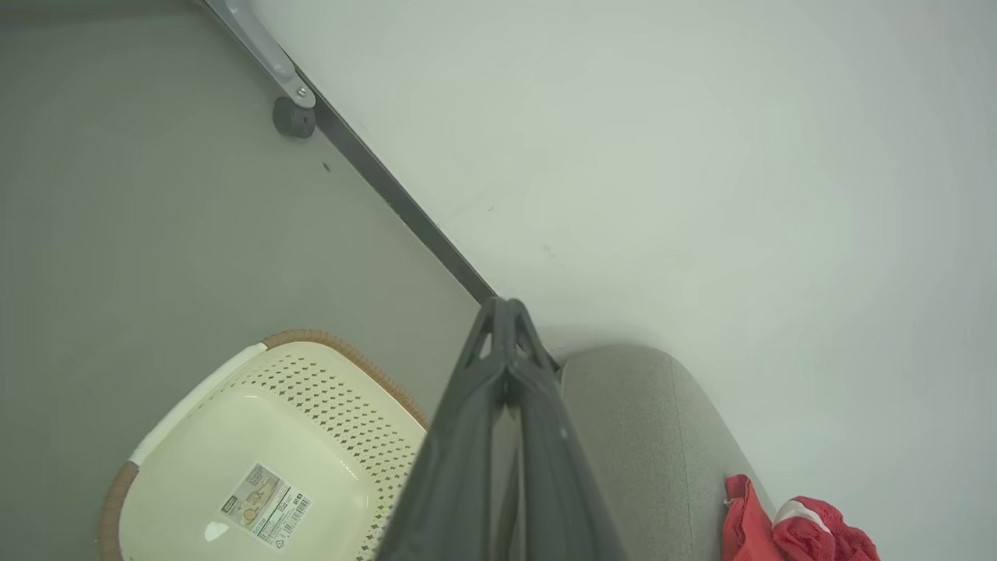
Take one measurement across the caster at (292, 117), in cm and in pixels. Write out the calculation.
Real span: about 6.9 cm
Endpoints: (272, 114), (315, 122)
Apparent span = sqrt((315 - 272)^2 + (122 - 114)^2) = 44 px
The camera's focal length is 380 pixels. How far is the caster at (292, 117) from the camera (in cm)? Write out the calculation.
Depth = focal length * real span / apparent span = 380 * 6.9 / 44 = 59.6 cm
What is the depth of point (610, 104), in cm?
55.0
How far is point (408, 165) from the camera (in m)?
0.693
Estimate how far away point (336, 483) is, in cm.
49.1
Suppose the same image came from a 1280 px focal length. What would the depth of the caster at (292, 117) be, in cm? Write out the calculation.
Depth = focal length * real span / apparent span = 1280 * 6.9 / 44 = 200.7 cm
